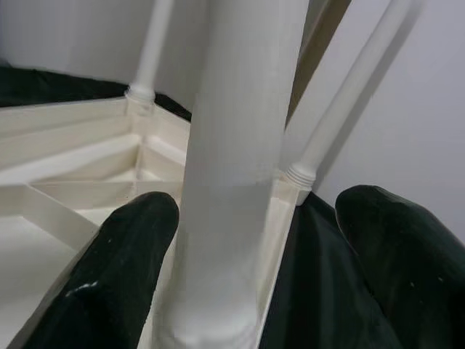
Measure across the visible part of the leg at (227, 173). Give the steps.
True span ≈ 3.2 cm
Endpoints: (186, 167), (273, 180)
Apparent span = √((273 − 186)² + (180 − 167)²) = 88 px
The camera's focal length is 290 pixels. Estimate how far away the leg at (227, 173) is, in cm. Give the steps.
Distance = focal length × true span ÷ apparent span = 290 × 3.2 ÷ 88 = 10.5 cm
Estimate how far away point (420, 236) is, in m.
0.065
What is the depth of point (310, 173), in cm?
49.5
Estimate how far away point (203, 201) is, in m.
0.104
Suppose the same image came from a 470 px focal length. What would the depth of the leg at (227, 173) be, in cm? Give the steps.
Distance = focal length × true span ÷ apparent span = 470 × 3.2 ÷ 88 = 17.1 cm
